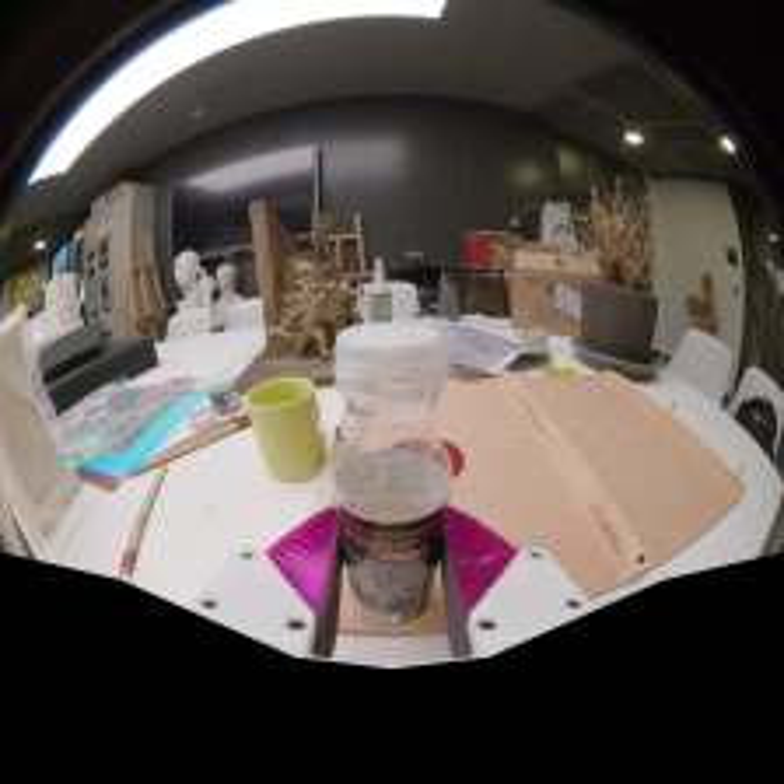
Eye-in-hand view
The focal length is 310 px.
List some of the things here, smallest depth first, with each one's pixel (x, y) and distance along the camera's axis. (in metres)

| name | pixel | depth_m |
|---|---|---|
| yellow-green mug | [285, 411] | 0.283 |
| paintbrush | [218, 432] | 0.400 |
| small glass jar | [222, 393] | 0.453 |
| gray plant pot | [614, 320] | 0.543 |
| brown sculpture | [316, 302] | 0.568 |
| cardboard box | [547, 281] | 0.845 |
| white chair | [250, 313] | 1.447 |
| white chair | [190, 323] | 1.542 |
| white chair | [404, 295] | 1.752 |
| cardboard box | [477, 246] | 1.929 |
| black television | [208, 211] | 1.960 |
| white plaster bust | [197, 288] | 2.050 |
| white plaster bust | [225, 274] | 2.070 |

